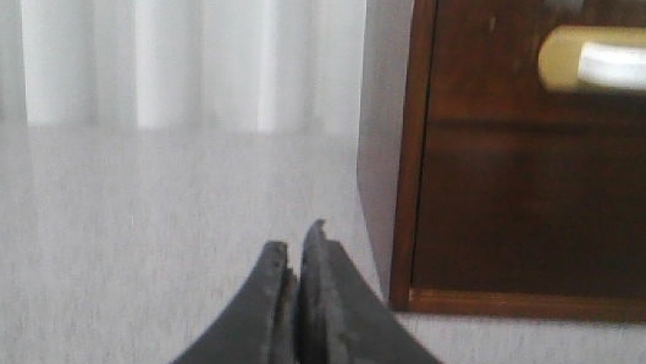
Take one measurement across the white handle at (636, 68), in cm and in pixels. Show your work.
Actual size: about 2.1 cm
Opposite edges: (635, 89), (638, 48)
Apparent size = sqrt((638 - 635)^2 + (89 - 48)^2) = 41 px
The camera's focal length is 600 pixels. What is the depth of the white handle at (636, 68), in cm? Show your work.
Distance = focal length * actual size / apparent size = 600 * 2.1 / 41 = 30.7 cm
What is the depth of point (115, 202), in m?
0.523
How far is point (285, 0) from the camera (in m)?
0.731
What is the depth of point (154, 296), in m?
0.369
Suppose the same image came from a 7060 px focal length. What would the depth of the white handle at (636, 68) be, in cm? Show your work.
Distance = focal length * actual size / apparent size = 7060 * 2.1 / 41 = 361.6 cm
